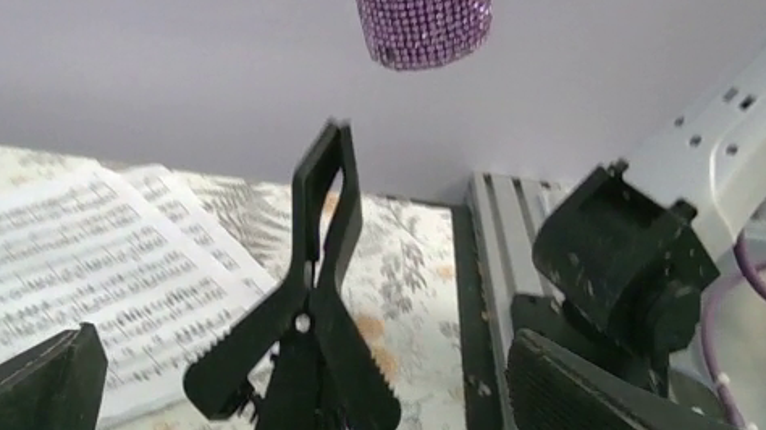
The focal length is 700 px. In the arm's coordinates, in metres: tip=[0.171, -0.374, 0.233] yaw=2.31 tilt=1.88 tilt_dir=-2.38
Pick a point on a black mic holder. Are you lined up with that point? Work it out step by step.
Black mic holder: pixel (333, 383)
Going straight down, the gripper lands at: (293, 407)
Gap right in the image ≈ 0.008 m
Gap up in the image ≈ 0.003 m
Image right, in the arm's axes = (cos(yaw), sin(yaw)) = (cos(2.31), sin(2.31)) = (-0.674, 0.739)
Image up, in the arm's axes = (-sin(yaw), cos(yaw)) = (-0.739, -0.674)
Move = gap right × image right + gap up × image up = 0.008 × (-0.674, 0.739) + 0.003 × (-0.739, -0.674) = (-0.008, 0.004) m
Goal = tip + move = (0.171, -0.374) + (-0.008, 0.004) = (0.163, -0.370) m
Length of the move = √((-0.008)² + 0.004²) = 0.009 m
Lined up (within 0.02 m)? 0.009 < 0.02, so yes
